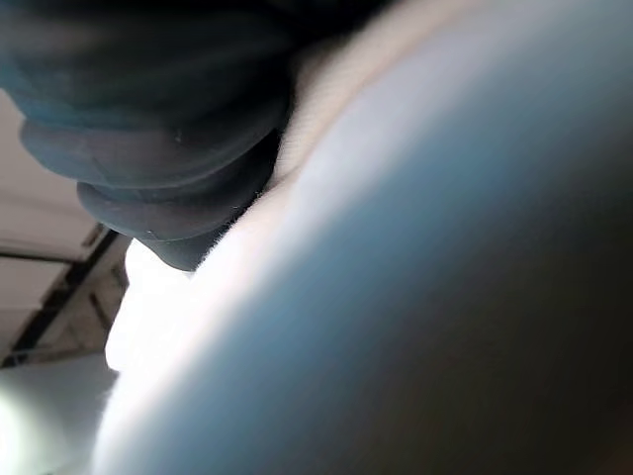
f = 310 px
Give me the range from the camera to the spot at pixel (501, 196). Approximately 5.6 cm.
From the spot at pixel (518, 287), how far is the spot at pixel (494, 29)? That's roughly 5.0 cm.
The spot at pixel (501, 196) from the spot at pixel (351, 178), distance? That's roughly 2.7 cm.
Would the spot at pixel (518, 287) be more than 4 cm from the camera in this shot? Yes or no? Yes.
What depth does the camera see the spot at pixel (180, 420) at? About 5.2 cm from the camera.
